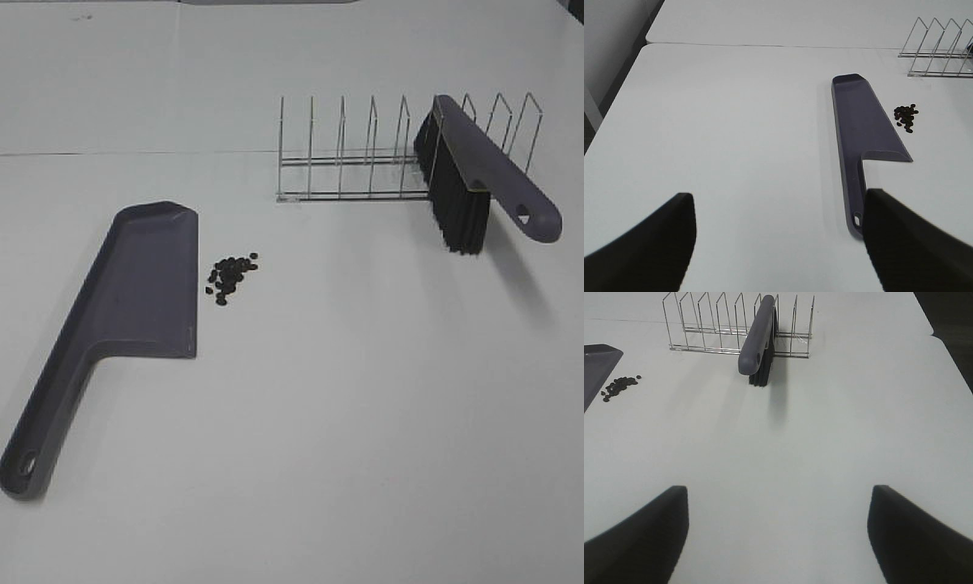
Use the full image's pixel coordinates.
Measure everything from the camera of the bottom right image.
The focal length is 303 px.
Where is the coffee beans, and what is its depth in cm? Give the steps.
Pixel: (618, 386)
Endpoints: (602, 395), (633, 377)
Size in the image = √((633 − 602)² + (395 − 377)²) = 36 px
Actual size ≈ 6.5 cm
Depth = focal length × actual size ÷ size in the image = 303 × 6.5 ÷ 36 = 54.7 cm
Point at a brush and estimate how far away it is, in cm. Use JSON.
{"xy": [757, 341], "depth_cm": 45.0}
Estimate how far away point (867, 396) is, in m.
0.56
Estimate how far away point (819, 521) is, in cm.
39.0
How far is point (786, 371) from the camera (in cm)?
61.5
